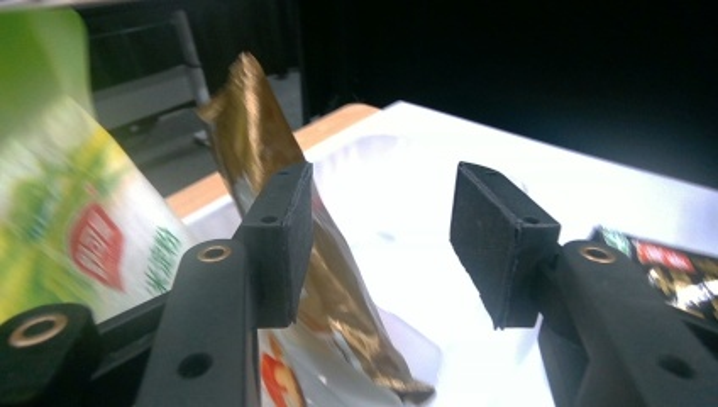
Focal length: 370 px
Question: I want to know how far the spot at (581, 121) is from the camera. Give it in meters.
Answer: 0.975 meters

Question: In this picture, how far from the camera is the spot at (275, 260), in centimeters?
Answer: 7.8 centimeters

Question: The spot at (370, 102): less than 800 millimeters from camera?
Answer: no

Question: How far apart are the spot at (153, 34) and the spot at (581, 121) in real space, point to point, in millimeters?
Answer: 1785 millimeters

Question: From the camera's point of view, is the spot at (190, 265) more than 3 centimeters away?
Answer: yes

